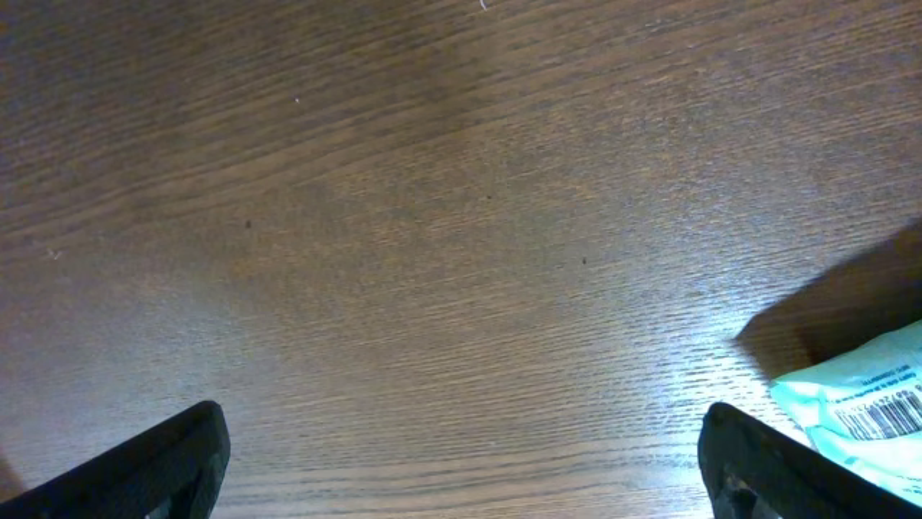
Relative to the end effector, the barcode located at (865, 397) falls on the right.
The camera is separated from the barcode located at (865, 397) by 15cm.
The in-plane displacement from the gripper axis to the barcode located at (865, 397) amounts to 14cm to the right and 4cm down.
